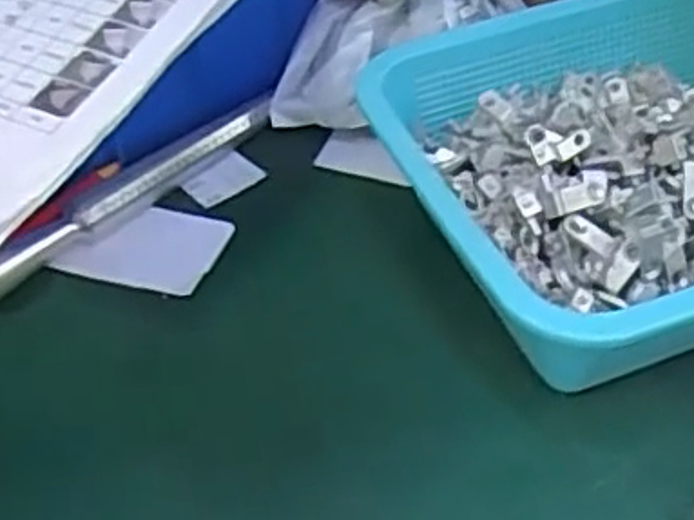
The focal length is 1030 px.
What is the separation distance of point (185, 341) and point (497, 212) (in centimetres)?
15.2

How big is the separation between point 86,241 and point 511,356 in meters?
0.21

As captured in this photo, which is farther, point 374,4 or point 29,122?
point 374,4

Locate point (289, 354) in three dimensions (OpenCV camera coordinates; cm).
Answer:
(-2.5, 4.1, 45.4)

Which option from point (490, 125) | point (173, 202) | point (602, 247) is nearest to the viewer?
point (602, 247)

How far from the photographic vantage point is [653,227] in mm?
379

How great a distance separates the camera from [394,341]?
1.501ft

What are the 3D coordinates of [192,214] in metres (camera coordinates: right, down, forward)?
(-0.077, -0.023, 0.517)

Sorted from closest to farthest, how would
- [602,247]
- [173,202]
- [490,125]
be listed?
1. [602,247]
2. [490,125]
3. [173,202]

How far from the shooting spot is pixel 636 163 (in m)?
0.41

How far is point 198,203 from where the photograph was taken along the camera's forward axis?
523 millimetres

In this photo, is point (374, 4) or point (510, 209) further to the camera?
point (374, 4)

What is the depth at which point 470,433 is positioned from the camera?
412 millimetres

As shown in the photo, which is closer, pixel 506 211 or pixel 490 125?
pixel 506 211

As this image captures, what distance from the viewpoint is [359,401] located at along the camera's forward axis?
430 millimetres

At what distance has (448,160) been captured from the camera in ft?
1.43

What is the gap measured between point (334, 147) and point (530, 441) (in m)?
0.20

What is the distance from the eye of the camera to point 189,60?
0.50m

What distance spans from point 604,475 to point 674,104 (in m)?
0.16

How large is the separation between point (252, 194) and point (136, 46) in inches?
4.54

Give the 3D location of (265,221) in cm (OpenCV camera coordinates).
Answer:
(-4.1, -2.0, 51.9)

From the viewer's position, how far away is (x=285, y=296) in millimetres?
481

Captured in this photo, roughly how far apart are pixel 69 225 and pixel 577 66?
0.847 feet
